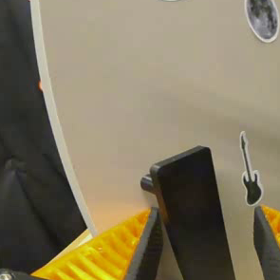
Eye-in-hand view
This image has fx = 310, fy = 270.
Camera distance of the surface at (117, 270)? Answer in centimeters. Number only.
10.7
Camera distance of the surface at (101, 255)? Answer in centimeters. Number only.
11.6
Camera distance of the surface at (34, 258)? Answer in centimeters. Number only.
109.5
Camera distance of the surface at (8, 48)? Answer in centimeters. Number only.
102.0
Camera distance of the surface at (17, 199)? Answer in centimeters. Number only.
109.9
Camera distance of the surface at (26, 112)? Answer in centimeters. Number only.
106.0
